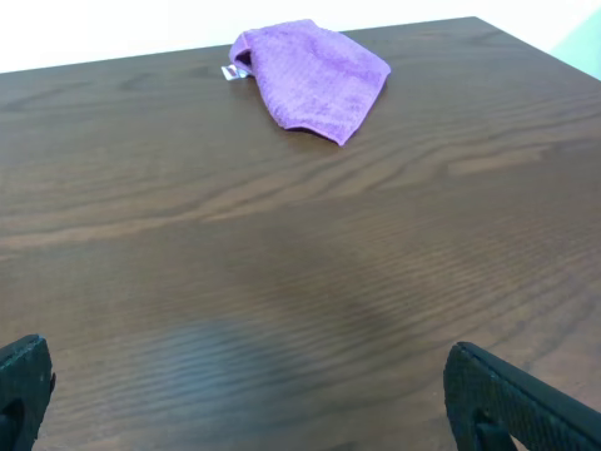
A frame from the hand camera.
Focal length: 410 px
(1) how far is the hand from the cloth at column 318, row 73 at the finger tips
Use inches. No need to be exact.
Solution: 18 in in a straight line.
